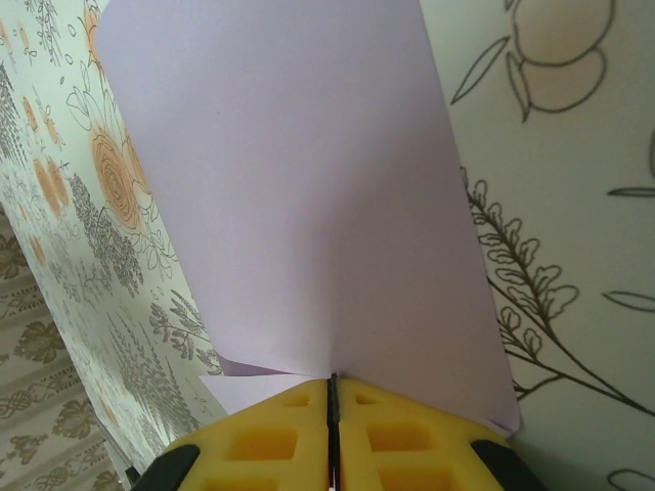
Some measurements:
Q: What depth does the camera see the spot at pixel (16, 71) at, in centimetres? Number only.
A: 21.1
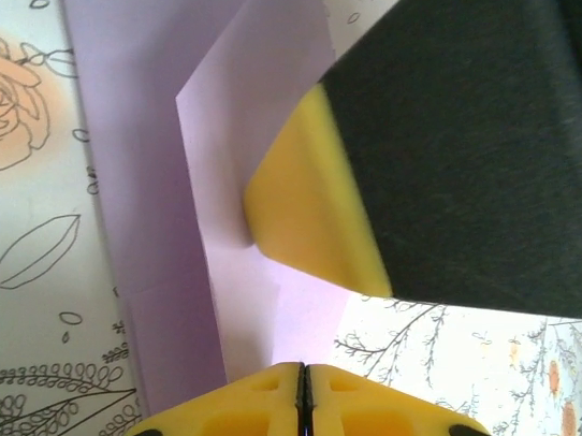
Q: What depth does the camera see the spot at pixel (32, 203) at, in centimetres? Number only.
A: 8.7
